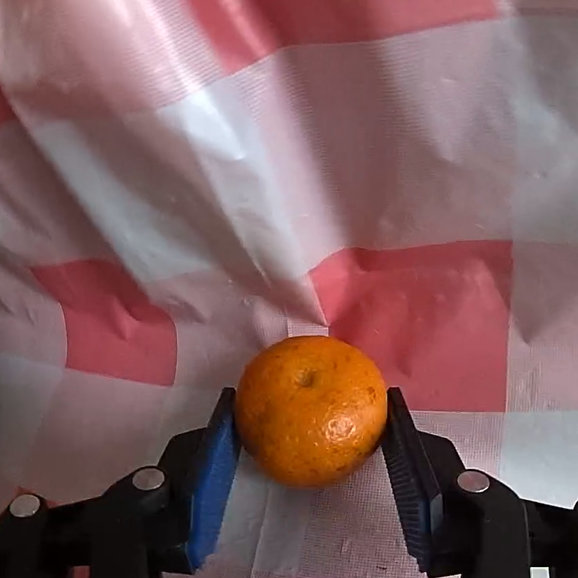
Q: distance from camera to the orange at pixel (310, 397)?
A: About 3.6 inches
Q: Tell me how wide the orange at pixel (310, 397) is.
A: About 1.4 inches
